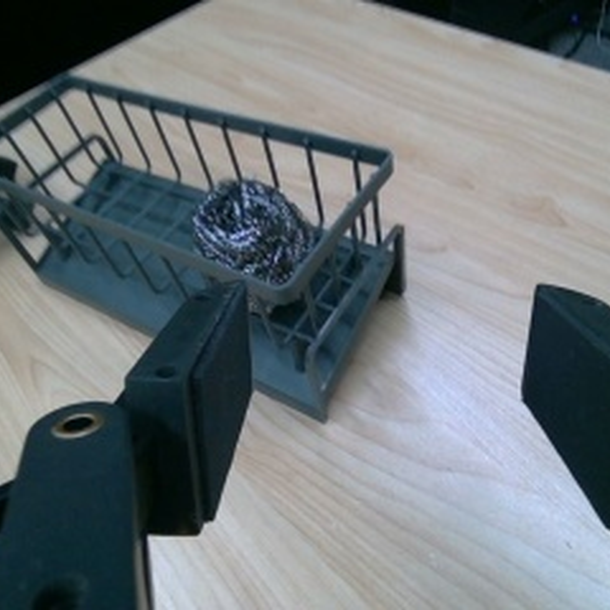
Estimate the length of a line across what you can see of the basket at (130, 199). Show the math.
Physical span ≈ 13.5 cm
Edges: (126, 320), (231, 114)
Span in the image = √((231 − 126)² + (320 − 114)²) = 231 px
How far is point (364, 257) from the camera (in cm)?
29.1
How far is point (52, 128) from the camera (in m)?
0.495
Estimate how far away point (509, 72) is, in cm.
46.1
